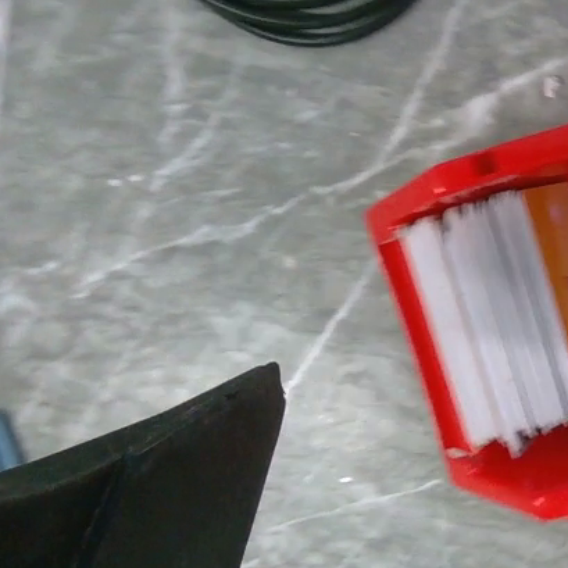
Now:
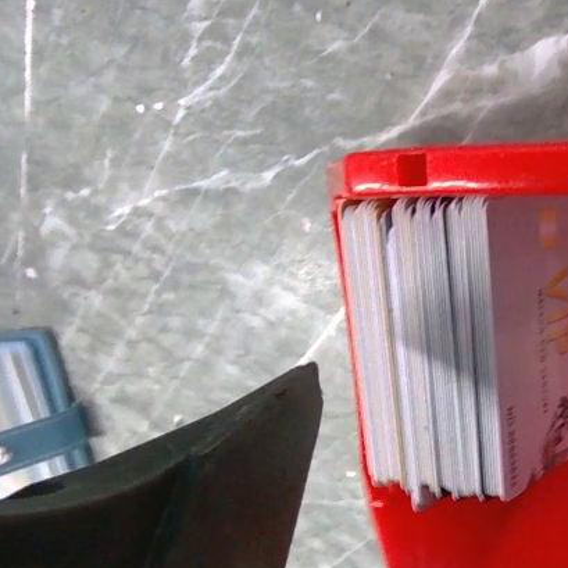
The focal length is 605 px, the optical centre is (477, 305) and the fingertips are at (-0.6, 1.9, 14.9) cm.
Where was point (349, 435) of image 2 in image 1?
[342, 443]
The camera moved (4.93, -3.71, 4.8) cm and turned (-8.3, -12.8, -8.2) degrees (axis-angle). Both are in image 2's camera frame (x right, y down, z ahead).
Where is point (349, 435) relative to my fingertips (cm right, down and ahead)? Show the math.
Same point in image 1: (342, 443)
Lens distortion: small
Without the rotation = (342, 443) rotated by (8.3, 12.8, 8.2) degrees = (469, 341)
Parallax in x = 469 − 349 = 120 px
Pixels from centre = 469 − 477 = -8 px
Depth = (focal length × move right − pixels from centre × move ahead) / parallax = (605 × 4.93 − (-8) × 4.8) / 120 = (2982.65 − (-38.4)) / 120 = 3021.05 / 120 = 25.2 cm
Right of the camera = (x − centre x) × depth / focal length = (349 − 477) × 25.2 / 605 = -5.3 cm
Down from the camera = (y − centre y) × depth / focal length = (435 − 305) × 25.2 / 605 = 5.4 cm
Offset = (right, down, depth) − fingertips = (-5.3, 5.4, 25.2) − (-0.6, 1.9, 14.9) = (-4.7, 3.5, 10.3) cm
Between the fingers? no
